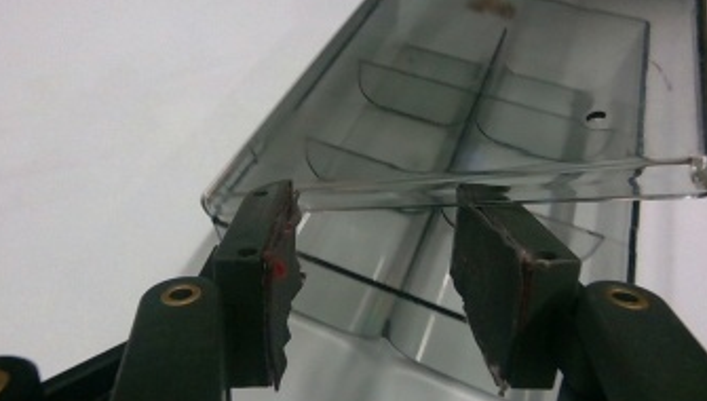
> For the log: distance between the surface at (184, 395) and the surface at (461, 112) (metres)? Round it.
0.21 metres
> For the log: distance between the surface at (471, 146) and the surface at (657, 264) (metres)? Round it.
0.09 metres
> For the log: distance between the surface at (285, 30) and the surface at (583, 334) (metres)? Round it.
0.26 metres
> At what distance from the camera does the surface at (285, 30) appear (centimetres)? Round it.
29 centimetres
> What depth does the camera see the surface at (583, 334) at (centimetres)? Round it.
7 centimetres
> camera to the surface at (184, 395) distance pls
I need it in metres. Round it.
0.05 metres
